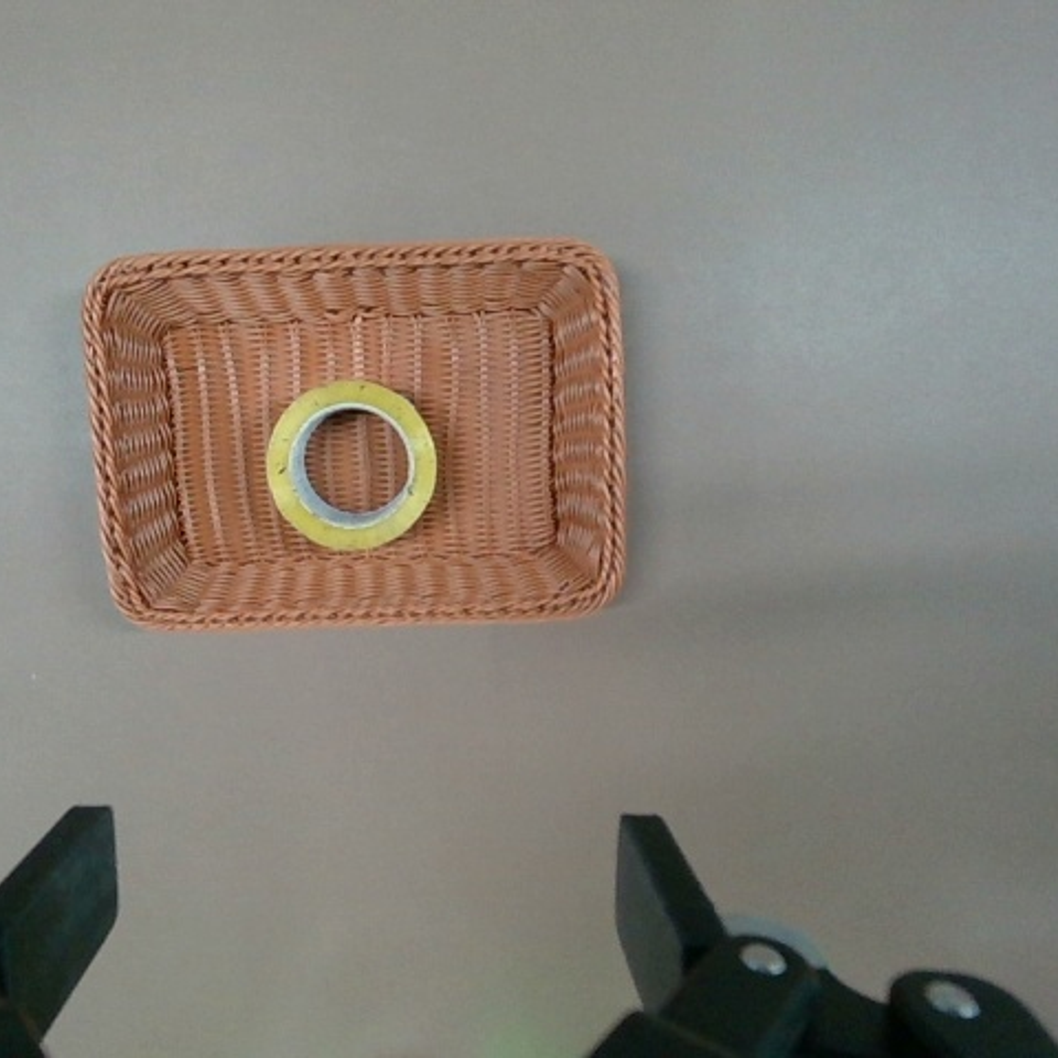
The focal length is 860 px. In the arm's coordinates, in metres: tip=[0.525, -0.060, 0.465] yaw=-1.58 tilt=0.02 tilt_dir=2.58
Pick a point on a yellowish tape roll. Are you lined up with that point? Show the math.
Yellowish tape roll: at (342, 530)
Where the gripper would land: (413, 559)
Gap right in the picture ≈ -0.046 m
Gap up in the picture ≈ 0.028 m
Picture right, in the arm's axes = (cos(yaw), sin(yaw)) = (cos(-1.58), sin(-1.58)) = (-0.009, -1.000)
Picture up, in the arm's axes = (-sin(yaw), cos(yaw)) = (1.000, -0.009)
Move = gap right · picture right + gap up · picture up = -0.046 · (-0.009, -1.000) + 0.028 · (1.000, -0.009) = (0.028, 0.046) m
New position = tip + move = (0.525, -0.060) + (0.028, 0.046) = (0.553, -0.014) m
Length of the move = √(0.028² + 0.046²) = 0.054 m
Lined up (within 0.02 m)? 0.054 ≥ 0.02, so no
